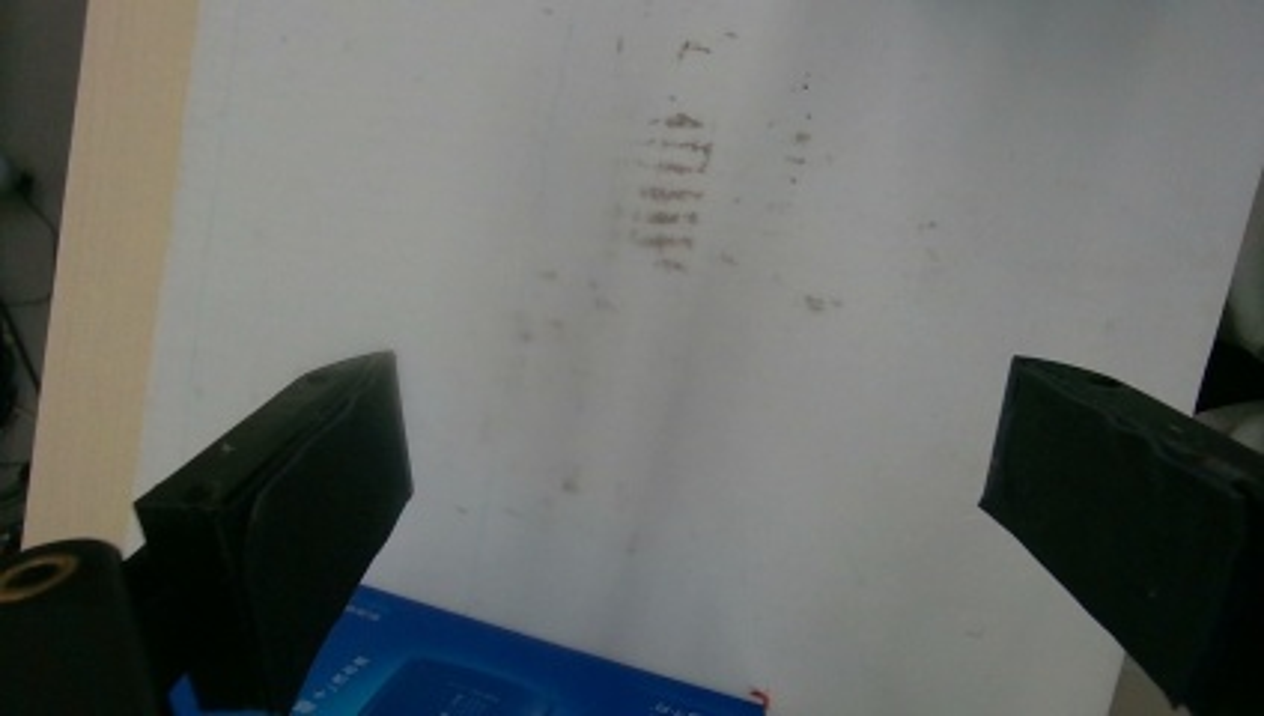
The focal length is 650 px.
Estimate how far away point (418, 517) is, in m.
0.327
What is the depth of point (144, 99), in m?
0.363
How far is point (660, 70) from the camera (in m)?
0.299
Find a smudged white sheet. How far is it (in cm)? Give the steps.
Pixel: (716, 299)
Endpoints: (153, 357), (1205, 357)
Size in the image = 1205 - 153 = 1052 px
Physical size ≈ 50.7 cm
Distance from the camera = focal length · physical size / size in the image = 650 · 50.7 / 1052 = 31.3 cm
